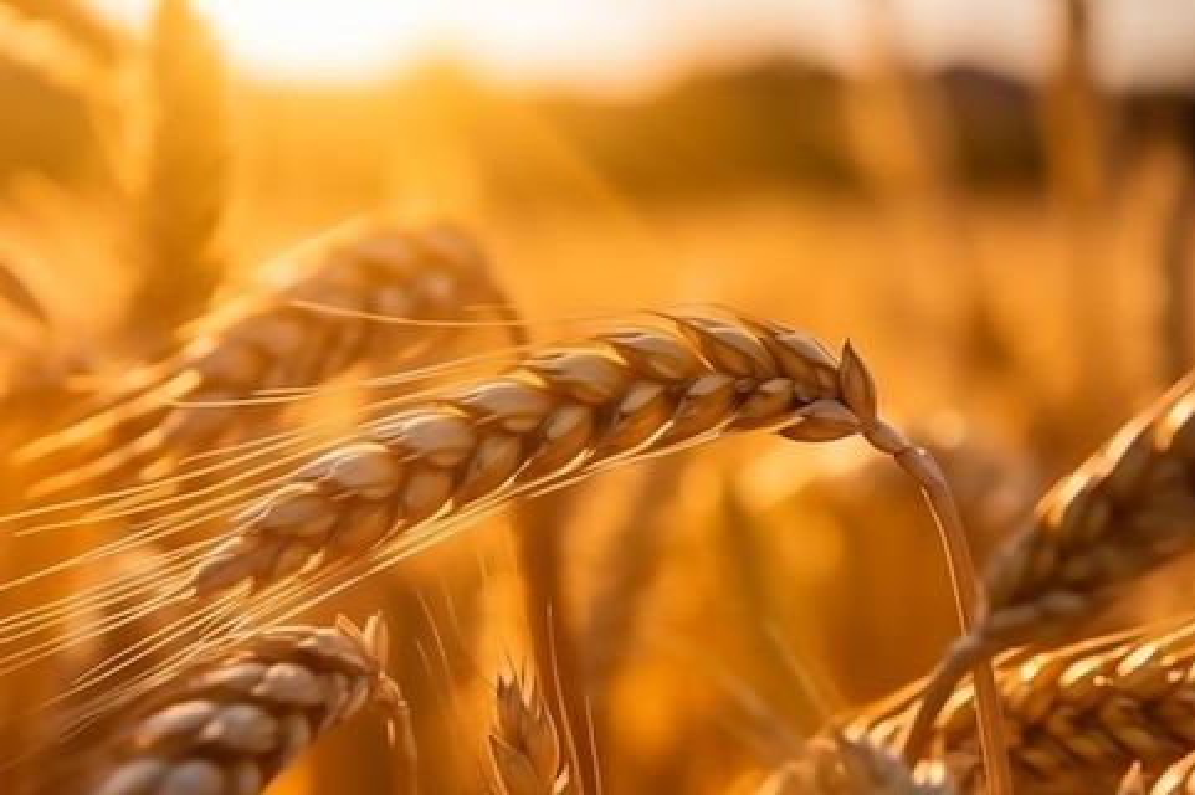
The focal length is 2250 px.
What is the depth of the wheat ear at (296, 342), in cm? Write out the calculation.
Opposite edges: (21, 454), (490, 266)
Physical span ≈ 8.2 cm
Span in pixels = √((490 − 21)² + (454 − 266)²) = 505 px
Distance = focal length × physical span / span in pixels = 2250 × 8.2 / 505 = 36.5 cm
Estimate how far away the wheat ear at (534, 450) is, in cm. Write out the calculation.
Opposite edges: (197, 565), (875, 386)
Physical span ≈ 8.8 cm
Span in pixels = √((875 − 197)² + (565 − 386)²) = 701 px
Distance = focal length × physical span / span in pixels = 2250 × 8.8 / 701 = 28.2 cm
